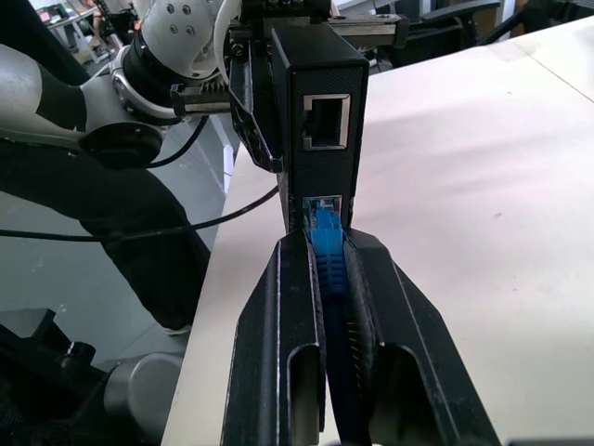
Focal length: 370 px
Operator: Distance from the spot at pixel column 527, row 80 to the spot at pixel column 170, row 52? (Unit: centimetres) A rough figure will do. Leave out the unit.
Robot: 39
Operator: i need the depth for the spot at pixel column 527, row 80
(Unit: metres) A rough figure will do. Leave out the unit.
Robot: 0.41
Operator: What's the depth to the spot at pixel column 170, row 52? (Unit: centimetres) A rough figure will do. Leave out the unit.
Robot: 23
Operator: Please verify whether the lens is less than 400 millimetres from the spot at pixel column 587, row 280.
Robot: yes
